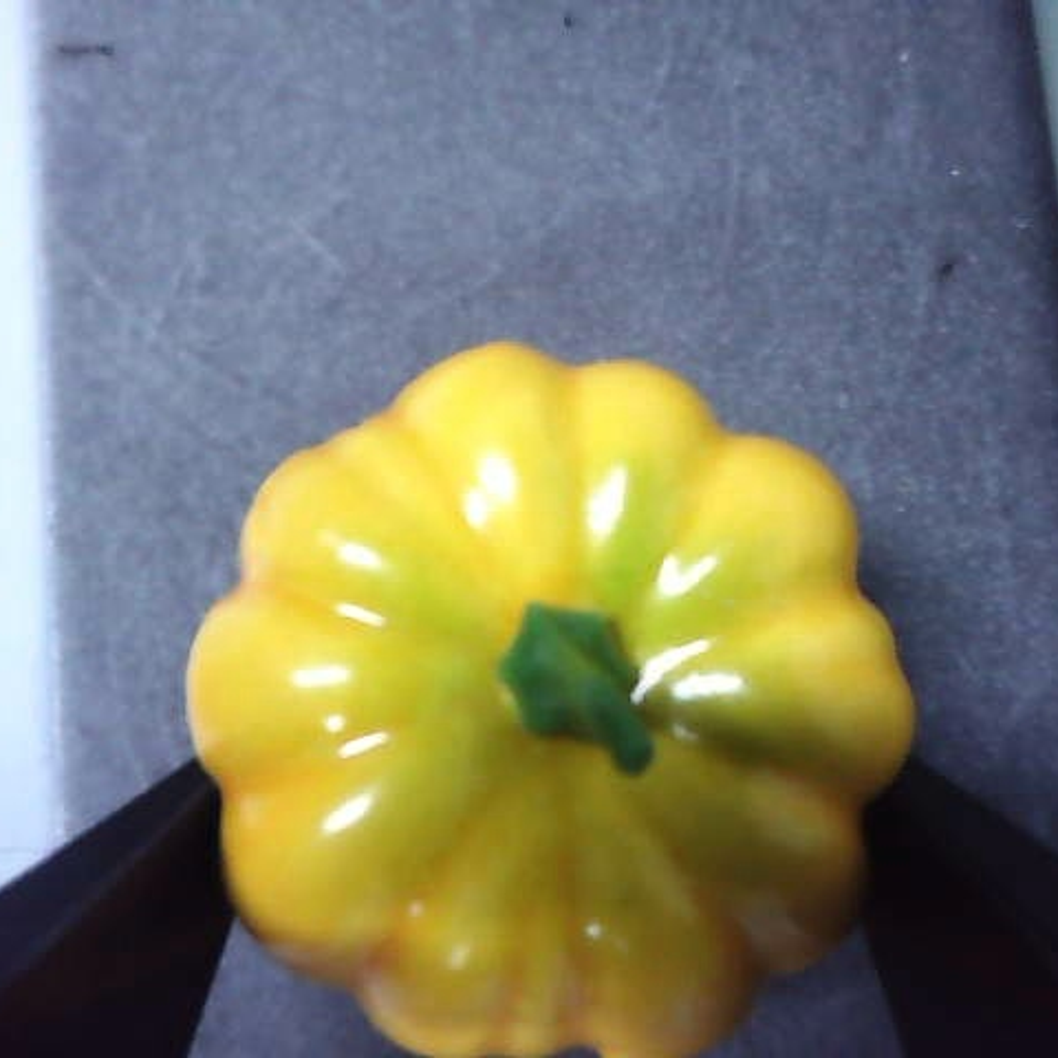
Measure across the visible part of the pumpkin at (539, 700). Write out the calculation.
Actual size ≈ 7.1 cm
Opposite edges: (190, 700), (911, 700)
Size in the image = 911 - 190 = 721 px
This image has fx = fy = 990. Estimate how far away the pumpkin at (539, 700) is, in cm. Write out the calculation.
Distance from the camera = focal length * actual size / size in the image = 990 * 7.1 / 721 = 9.7 cm
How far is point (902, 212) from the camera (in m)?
0.161
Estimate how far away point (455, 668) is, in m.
0.093
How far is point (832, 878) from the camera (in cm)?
9.4
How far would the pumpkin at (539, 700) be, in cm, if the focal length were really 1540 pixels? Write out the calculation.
Distance from the camera = focal length * actual size / size in the image = 1540 * 7.1 / 721 = 15.2 cm
